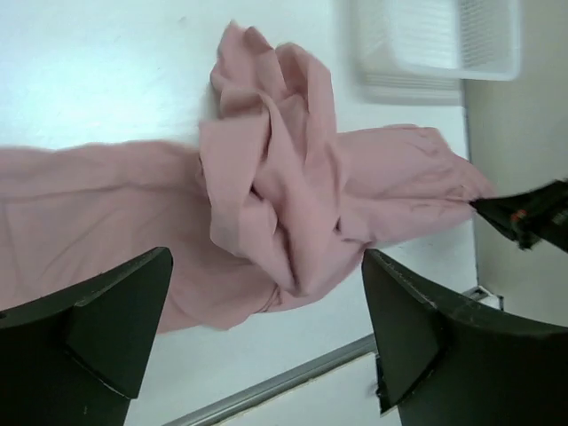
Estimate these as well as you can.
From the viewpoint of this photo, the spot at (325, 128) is 39.7 centimetres away.
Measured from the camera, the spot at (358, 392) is 61.6 centimetres away.
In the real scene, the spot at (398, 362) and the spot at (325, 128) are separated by 32.6 centimetres, point to point.
